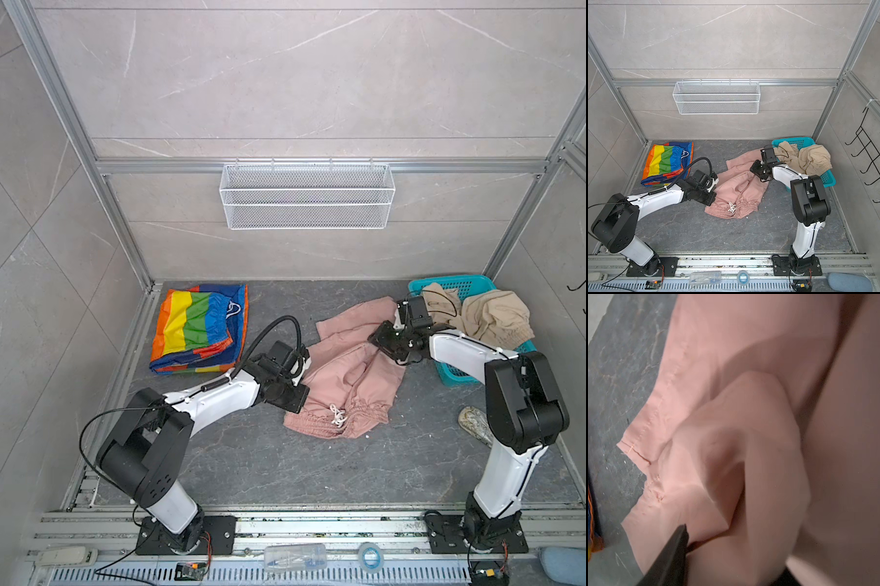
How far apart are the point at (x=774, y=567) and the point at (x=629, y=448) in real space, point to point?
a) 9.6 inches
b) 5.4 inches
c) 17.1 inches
a
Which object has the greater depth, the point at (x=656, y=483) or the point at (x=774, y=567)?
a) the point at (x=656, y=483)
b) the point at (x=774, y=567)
a
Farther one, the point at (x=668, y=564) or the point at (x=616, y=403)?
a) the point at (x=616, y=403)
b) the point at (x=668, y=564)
a
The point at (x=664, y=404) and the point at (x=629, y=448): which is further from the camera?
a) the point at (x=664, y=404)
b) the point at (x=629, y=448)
b
